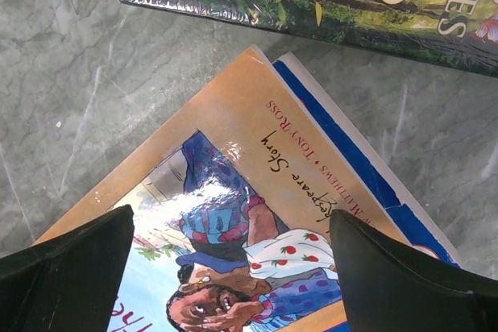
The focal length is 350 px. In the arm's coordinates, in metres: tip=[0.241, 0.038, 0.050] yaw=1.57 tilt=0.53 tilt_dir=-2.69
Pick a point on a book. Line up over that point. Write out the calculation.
Book: pixel (233, 184)
Going straight down, the gripper lands at: (235, 205)
Offset right in the image ≈ -0.001 m
Offset up in the image ≈ 0.010 m
Image right, in the arm's axes = (cos(yaw), sin(yaw)) = (cos(1.57), sin(1.57)) = (0.001, 1.000)
Image up, in the arm's axes = (-sin(yaw), cos(yaw)) = (-1.000, 0.001)
Move = offset right * image right + offset up * image up = -0.001 * (0.001, 1.000) + 0.010 * (-1.000, 0.001) = (-0.010, -0.001) m
Target = tip + move = (0.241, 0.038) + (-0.010, -0.001) = (0.231, 0.037) m
Distance to move = sqrt((-0.010)^2 + (-0.001)^2) = 0.010 m
Lined up before the move (within 0.02 m)? 0.010 < 0.02, so yes
